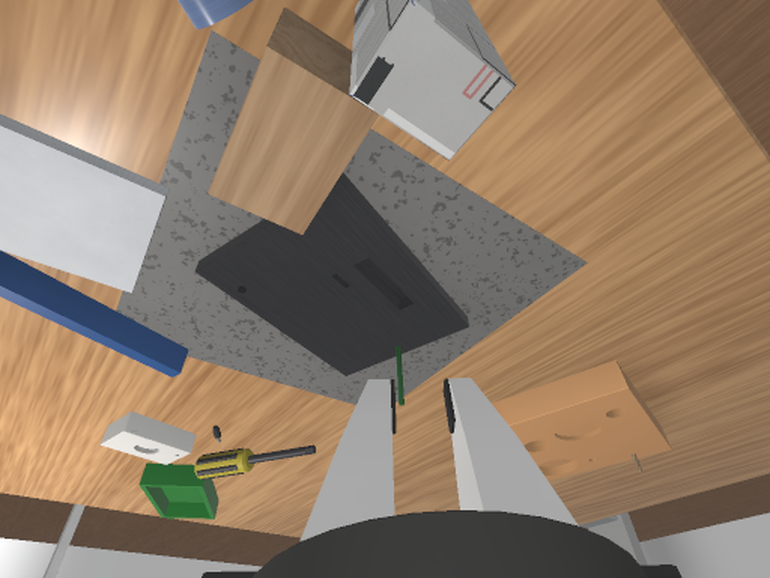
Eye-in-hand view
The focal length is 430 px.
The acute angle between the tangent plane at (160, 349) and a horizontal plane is 90°.
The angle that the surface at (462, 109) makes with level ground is 0°.
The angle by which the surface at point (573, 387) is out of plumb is 0°.
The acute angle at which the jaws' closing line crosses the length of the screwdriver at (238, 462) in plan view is 17°.
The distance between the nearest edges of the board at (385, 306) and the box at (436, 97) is 72 mm.
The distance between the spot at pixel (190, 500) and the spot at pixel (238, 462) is 211 mm.
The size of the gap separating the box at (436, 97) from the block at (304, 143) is 15 mm.
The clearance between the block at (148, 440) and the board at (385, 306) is 222 mm.
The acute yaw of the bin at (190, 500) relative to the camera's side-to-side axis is 80°.
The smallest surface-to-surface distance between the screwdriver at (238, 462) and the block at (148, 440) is 29 mm.
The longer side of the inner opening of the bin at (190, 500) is 129 mm.
